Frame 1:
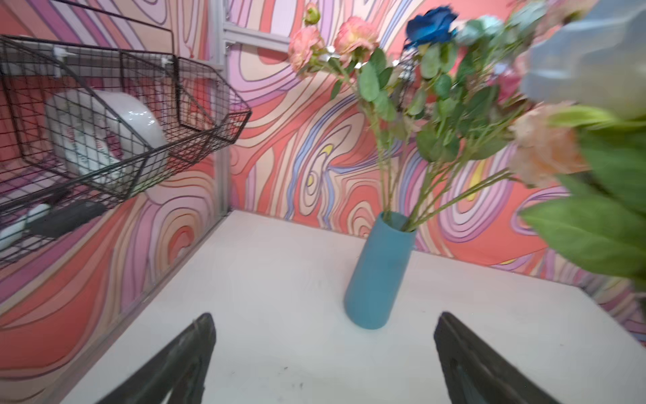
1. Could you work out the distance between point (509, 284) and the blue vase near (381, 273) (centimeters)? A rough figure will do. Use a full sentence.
The actual distance between point (509, 284) and the blue vase near (381, 273) is close to 51 cm.
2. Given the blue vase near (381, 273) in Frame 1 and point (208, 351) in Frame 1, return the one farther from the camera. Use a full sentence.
Between the blue vase near (381, 273) in Frame 1 and point (208, 351) in Frame 1, the one lying at greater depth is the blue vase near (381, 273) in Frame 1.
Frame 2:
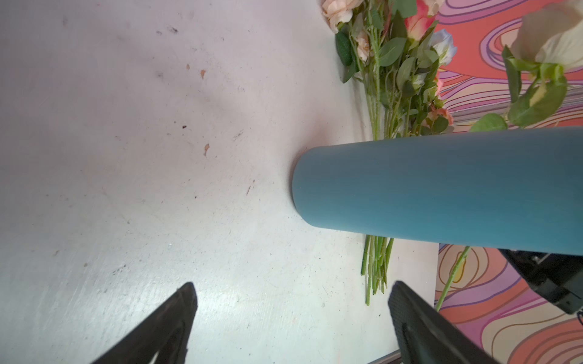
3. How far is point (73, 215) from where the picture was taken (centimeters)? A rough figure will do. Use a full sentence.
The estimated depth of point (73, 215) from the camera is 13 cm.
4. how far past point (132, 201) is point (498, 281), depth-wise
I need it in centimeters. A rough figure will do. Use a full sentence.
Point (498, 281) is more remote from the camera than point (132, 201) by 43 cm.
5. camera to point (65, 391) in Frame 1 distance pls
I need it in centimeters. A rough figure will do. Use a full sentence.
Judging by eye, point (65, 391) in Frame 1 is 30 cm from the camera.
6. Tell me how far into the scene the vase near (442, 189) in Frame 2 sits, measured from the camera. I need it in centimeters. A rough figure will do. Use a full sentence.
The vase near (442, 189) in Frame 2 sits 14 cm from the camera.
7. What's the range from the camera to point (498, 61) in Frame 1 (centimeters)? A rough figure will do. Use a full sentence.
Point (498, 61) in Frame 1 has a depth from the camera of 33 cm.
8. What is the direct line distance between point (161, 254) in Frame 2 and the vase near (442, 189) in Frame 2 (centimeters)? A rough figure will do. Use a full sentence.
Going straight from point (161, 254) in Frame 2 to the vase near (442, 189) in Frame 2 covers 21 cm.
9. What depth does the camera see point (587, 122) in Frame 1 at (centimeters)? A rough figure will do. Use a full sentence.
Judging by eye, point (587, 122) in Frame 1 is 10 cm from the camera.
